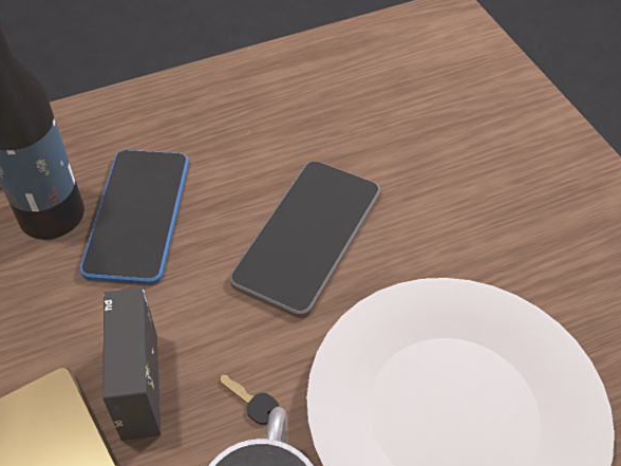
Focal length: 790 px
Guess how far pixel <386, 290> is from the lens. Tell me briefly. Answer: Roughly 25.3 inches from the viewpoint.
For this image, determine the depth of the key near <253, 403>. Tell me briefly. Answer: Looks like 23.6 inches.
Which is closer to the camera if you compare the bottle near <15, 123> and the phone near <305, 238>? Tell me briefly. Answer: the bottle
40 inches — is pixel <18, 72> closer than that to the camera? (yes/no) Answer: yes
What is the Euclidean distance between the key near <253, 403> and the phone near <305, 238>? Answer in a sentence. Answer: That's roughly 6.2 inches.
